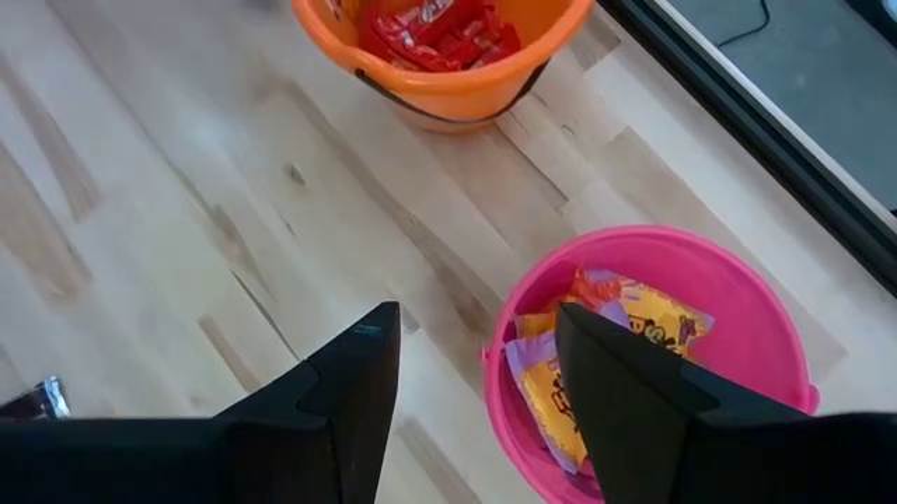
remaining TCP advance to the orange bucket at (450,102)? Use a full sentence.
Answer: Looking down the gripper's axis, the fingertips are behind the orange bucket at (450,102) by 14.9 cm.
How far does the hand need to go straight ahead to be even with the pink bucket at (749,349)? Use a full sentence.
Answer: The approach-axis offset between the TCP and the pink bucket at (749,349) is 10.7 cm.
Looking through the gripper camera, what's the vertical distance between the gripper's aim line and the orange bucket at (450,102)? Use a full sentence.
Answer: In the tool frame, the up-or-down offset from the tool line to the orange bucket at (450,102) is 4.4 cm up.
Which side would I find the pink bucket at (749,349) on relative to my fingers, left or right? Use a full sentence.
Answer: Aligning the TCP with the pink bucket at (749,349) requires a shift to the right.
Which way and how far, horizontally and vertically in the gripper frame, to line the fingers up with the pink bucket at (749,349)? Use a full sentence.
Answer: To line the gripper up with the pink bucket at (749,349) in its own frame, it should move 14.7 cm right and 7.7 cm down.
